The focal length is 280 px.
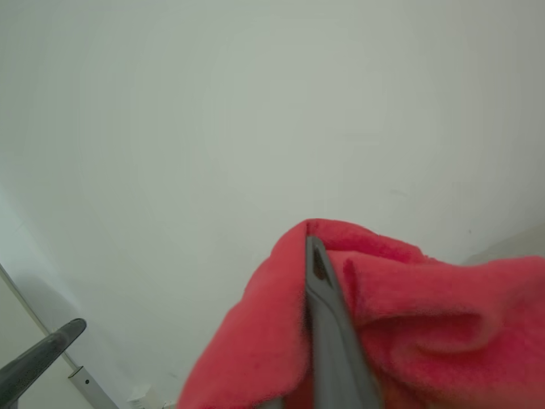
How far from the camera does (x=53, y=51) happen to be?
780 mm

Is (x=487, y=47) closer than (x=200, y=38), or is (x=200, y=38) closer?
(x=487, y=47)

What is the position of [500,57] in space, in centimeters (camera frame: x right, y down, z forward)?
(46.7, -30.7, 53.0)

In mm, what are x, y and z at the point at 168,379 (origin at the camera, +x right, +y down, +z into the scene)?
(-368, 618, 976)

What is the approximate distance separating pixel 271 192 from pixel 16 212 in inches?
33.17

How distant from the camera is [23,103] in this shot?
84.2 cm

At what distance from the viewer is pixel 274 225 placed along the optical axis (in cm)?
74.0

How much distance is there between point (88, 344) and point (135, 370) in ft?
0.62

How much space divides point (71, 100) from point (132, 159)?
8.51 inches

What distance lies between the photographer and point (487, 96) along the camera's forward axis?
552 mm

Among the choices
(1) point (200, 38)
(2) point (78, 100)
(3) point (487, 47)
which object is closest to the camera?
(3) point (487, 47)

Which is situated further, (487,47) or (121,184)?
(121,184)

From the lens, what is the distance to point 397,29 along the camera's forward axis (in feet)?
1.88

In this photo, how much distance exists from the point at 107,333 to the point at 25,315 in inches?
10.14

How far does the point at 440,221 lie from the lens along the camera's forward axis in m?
0.63

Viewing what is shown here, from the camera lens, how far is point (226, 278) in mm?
817

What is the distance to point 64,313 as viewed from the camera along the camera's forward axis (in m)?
1.00

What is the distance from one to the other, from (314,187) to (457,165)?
1.096 feet

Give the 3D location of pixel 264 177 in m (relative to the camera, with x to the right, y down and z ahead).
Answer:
(-0.020, -0.068, 0.720)

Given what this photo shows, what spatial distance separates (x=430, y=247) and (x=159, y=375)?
3.270ft

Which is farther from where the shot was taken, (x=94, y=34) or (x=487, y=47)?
(x=94, y=34)

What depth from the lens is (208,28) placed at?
670 mm

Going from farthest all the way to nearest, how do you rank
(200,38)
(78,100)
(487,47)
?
(78,100) → (200,38) → (487,47)
